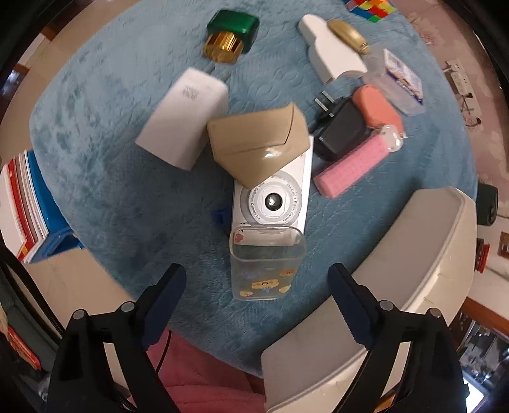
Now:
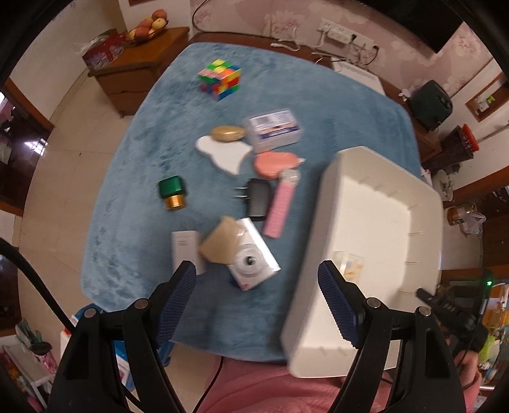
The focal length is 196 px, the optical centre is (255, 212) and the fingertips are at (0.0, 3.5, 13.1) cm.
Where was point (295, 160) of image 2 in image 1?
[400, 129]
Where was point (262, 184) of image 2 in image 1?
[359, 117]
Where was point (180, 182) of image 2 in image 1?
[253, 26]
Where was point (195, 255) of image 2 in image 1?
[197, 127]
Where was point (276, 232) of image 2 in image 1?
[338, 189]
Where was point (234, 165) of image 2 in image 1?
[336, 68]
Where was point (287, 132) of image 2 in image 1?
[411, 96]
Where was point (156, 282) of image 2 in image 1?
[108, 145]
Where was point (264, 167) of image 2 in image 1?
[368, 103]
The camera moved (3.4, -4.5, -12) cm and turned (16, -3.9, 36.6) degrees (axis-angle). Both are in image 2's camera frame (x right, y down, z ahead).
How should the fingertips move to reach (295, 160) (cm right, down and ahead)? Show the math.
In image 1: (400, 129)
Lens distortion: too large to triangulate
Estimated depth ≈ 29.4 cm
Right of the camera ≈ 6.2 cm
Down from the camera ≈ -8.1 cm
Offset = (right, down, depth) - fingertips = (6.2, -8.1, 29.4) - (0.0, 3.5, 13.1) = (6.2, -11.6, 16.3) cm
If I closed now, would that point be between the fingertips? no
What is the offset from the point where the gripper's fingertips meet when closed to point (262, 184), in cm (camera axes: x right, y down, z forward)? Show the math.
In image 1: (359, 117)
Lens distortion: too large to triangulate
Estimated depth ≈ 27.6 cm
Right of the camera ≈ 1.1 cm
Down from the camera ≈ -4.1 cm
Offset = (right, down, depth) - fingertips = (1.1, -4.1, 27.6) - (0.0, 3.5, 13.1) = (1.1, -7.6, 14.5) cm
If I closed now, would that point be between the fingertips? no
